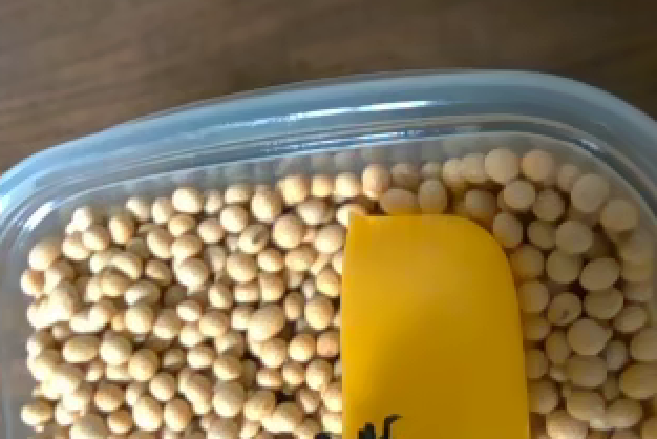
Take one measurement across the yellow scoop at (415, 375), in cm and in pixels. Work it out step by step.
Actual size ≈ 3.1 cm
Edge pixels: (343, 377), (524, 373)
Size in pixels = √((524 − 343)² + (377 − 373)²) = 181 px
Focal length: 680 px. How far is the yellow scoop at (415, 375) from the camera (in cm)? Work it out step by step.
Distance from the camera = focal length × actual size / size in pixels = 680 × 3.1 / 181 = 11.6 cm
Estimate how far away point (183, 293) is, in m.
0.148
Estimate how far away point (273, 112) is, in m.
0.127
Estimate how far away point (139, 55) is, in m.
0.215
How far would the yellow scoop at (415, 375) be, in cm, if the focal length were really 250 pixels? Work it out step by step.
Distance from the camera = focal length × actual size / size in pixels = 250 × 3.1 / 181 = 4.3 cm
